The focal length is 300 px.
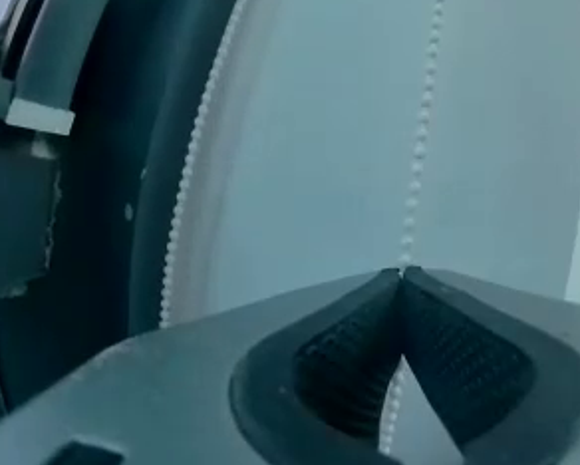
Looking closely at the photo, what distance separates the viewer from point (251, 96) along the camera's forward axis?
0.158 metres

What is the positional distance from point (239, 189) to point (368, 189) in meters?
0.070

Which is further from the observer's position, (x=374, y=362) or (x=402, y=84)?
(x=402, y=84)

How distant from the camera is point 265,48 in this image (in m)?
0.150

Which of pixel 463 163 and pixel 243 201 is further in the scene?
pixel 243 201

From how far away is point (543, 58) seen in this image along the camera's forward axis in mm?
111

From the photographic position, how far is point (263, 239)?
17.4 cm

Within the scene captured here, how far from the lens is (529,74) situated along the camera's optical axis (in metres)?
0.117

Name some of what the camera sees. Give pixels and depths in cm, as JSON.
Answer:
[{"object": "beads", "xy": [435, 24], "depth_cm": 12.8}]

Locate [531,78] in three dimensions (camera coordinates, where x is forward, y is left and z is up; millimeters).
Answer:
(117, -135, 81)

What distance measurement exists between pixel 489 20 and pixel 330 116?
11.6 centimetres

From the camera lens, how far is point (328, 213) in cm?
16.2

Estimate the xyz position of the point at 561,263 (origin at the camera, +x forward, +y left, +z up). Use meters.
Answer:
(0.133, -0.150, -0.030)

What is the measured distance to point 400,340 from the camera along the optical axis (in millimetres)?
111

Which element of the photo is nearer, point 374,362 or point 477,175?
point 374,362

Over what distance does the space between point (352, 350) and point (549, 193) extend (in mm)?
137

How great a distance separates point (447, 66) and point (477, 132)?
4.2cm

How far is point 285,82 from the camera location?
152 mm
